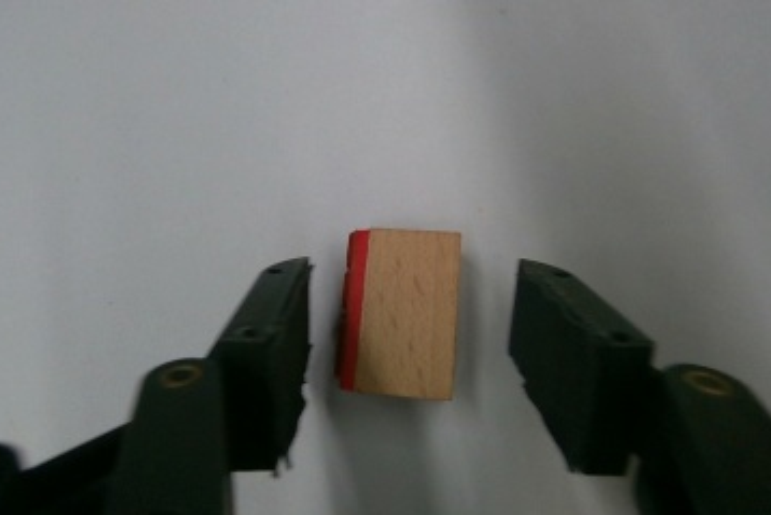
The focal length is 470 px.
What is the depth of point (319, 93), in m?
0.130
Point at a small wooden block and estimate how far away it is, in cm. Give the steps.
Location: (405, 315)
Edge pixels: (393, 394), (407, 229)
Apparent size = √((407 - 393)² + (394 - 229)²) = 166 px
Real size ≈ 3.5 cm
Distance = focal length · real size / apparent size = 470 · 3.5 / 166 = 9.9 cm
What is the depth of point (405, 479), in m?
0.106
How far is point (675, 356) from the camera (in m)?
0.106
